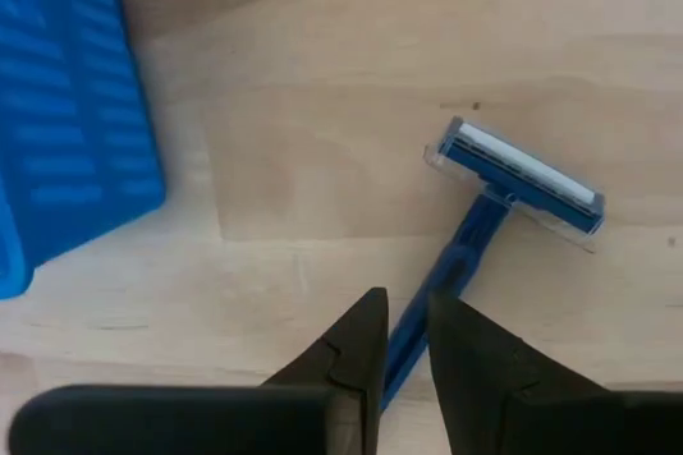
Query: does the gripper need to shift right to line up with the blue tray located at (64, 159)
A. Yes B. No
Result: B
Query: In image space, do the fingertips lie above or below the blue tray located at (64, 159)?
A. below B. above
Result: A
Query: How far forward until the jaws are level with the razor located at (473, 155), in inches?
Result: 0.2 in
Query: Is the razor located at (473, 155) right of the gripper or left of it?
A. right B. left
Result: A
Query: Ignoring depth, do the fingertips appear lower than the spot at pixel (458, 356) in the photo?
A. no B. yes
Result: A
